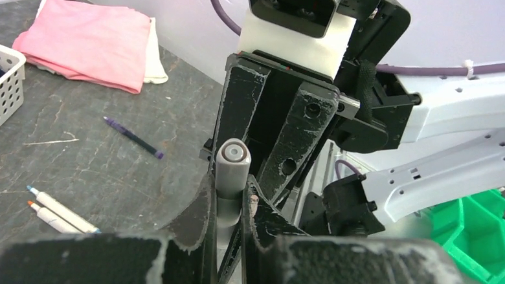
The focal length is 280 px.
Would a 48 centimetres advance of the TCP along its approach vector fall short of the purple pen at pixel (133, 138)?
[a] No
[b] Yes
=> [a]
What's the lateral misalignment of the purple pen at pixel (133, 138) relative to the jaws?
[a] 16.7 centimetres to the right
[b] 16.7 centimetres to the left
=> [b]
